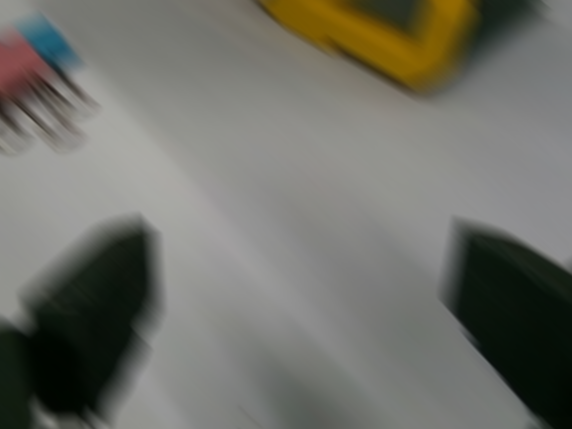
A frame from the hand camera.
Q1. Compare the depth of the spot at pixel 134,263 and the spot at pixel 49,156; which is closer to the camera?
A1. the spot at pixel 134,263

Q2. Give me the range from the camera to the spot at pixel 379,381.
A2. Looks like 0.140 m.

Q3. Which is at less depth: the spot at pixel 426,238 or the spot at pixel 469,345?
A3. That's the spot at pixel 469,345.

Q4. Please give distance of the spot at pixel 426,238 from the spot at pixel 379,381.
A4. My estimate is 0.066 m.

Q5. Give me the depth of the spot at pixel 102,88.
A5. The spot at pixel 102,88 sits about 0.238 m away.

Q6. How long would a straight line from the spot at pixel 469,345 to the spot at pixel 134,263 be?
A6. Somewhere around 0.125 m.

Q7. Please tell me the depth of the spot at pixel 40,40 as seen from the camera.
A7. I'd say 0.240 m.

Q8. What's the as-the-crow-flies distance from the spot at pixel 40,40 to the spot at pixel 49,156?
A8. That's roughly 0.093 m.

